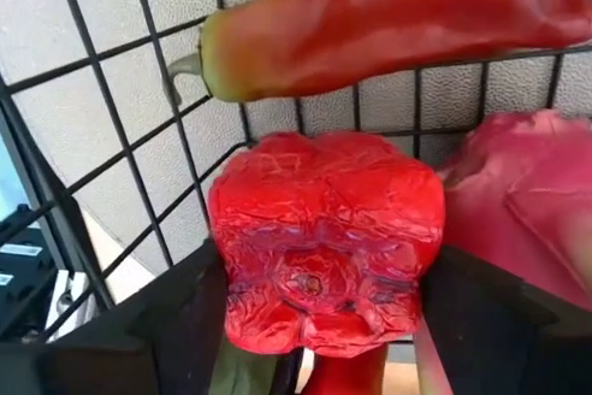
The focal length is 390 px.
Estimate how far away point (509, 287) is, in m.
0.073
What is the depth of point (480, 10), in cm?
11.4
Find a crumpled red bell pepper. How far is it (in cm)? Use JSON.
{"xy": [323, 246], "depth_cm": 9.2}
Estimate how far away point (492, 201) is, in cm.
11.6
